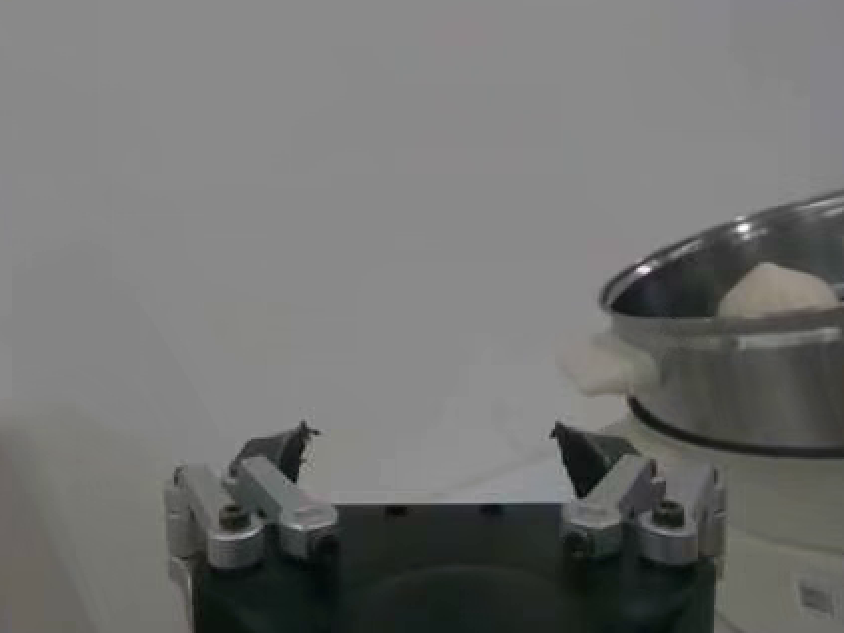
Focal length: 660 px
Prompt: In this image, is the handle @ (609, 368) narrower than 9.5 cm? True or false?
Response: True

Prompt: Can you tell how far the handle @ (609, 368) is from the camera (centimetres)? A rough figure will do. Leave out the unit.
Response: 39

